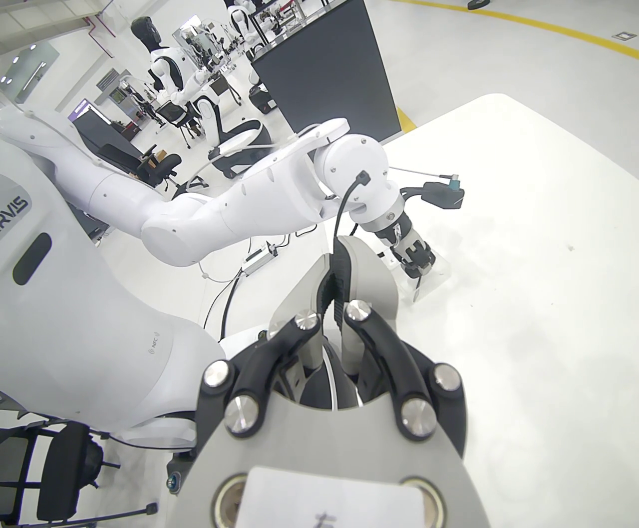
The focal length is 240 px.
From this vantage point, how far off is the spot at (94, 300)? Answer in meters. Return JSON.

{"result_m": 0.33}

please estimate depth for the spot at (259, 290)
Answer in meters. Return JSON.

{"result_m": 1.69}

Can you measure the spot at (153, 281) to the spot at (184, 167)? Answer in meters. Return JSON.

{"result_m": 2.14}

